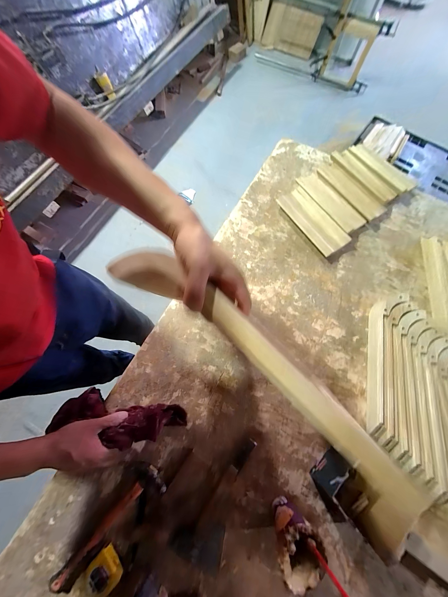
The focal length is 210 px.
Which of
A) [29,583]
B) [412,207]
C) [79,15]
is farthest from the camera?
[79,15]

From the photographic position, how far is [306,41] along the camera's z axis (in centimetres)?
177.4

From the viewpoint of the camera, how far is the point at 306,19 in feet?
5.392

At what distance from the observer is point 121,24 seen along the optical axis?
4.111ft

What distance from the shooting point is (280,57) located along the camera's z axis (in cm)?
185.0

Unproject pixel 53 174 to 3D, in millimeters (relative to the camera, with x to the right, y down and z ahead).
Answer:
(-950, -691, 1163)

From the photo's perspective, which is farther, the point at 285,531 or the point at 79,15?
the point at 79,15

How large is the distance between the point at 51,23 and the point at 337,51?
2026 millimetres

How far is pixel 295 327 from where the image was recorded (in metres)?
0.632

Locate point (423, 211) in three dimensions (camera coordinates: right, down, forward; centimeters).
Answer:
(71.3, -31.0, 74.6)

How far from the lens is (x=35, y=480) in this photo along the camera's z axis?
1188 millimetres

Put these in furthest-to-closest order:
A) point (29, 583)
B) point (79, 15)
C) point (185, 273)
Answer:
point (79, 15)
point (29, 583)
point (185, 273)

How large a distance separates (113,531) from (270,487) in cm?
37.5

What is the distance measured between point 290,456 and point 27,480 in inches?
62.37

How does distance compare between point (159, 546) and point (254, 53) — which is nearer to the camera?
point (159, 546)

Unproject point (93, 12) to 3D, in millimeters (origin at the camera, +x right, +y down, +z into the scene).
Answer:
(-707, -1545, 1126)

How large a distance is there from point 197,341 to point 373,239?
2.270 feet

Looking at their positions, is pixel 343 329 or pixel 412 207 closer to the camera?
pixel 343 329

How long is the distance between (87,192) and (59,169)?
40.1 centimetres

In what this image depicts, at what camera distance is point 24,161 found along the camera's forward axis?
3.868ft

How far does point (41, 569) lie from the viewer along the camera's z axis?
1.490 ft

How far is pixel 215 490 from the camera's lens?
1.643ft

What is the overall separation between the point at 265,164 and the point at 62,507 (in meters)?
1.208
